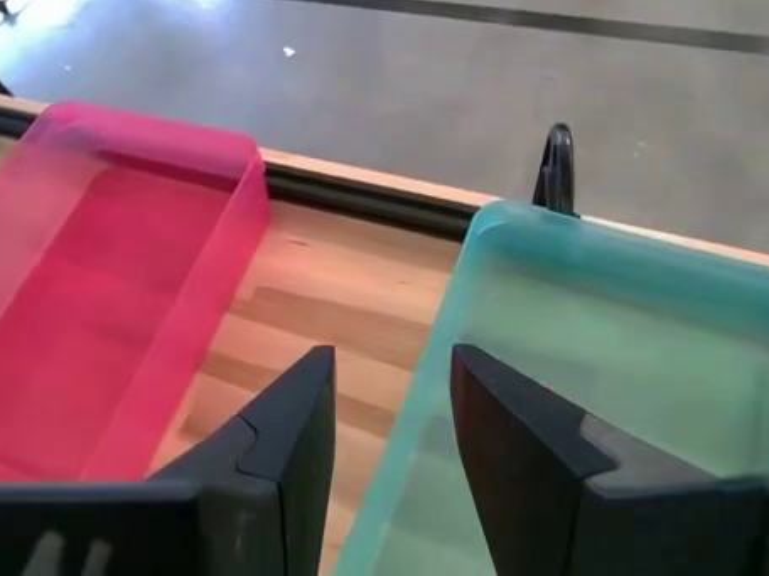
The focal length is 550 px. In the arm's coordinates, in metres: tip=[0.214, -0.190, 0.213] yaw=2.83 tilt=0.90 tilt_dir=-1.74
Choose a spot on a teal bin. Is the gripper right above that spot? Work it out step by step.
Teal bin: at (742, 307)
Where the gripper would land: (441, 511)
Offset right in the picture ≈ 0.184 m
Offset up in the picture ≈ 0.104 m
Picture right, in the arm's axes = (cos(yaw), sin(yaw)) = (cos(2.83), sin(2.83)) = (-0.952, 0.307)
Picture up, in the arm's axes = (-sin(yaw), cos(yaw)) = (-0.307, -0.952)
Move = offset right × picture right + offset up × picture up = 0.184 × (-0.952, 0.307) + 0.104 × (-0.307, -0.952) = (-0.207, -0.043) m
Target = tip + move = (0.214, -0.190) + (-0.207, -0.043) = (0.007, -0.233) m
Length of the move = √((-0.207)² + (-0.043)²) = 0.211 m
Lined up (within 0.02 m)? 0.211 ≥ 0.02, so no
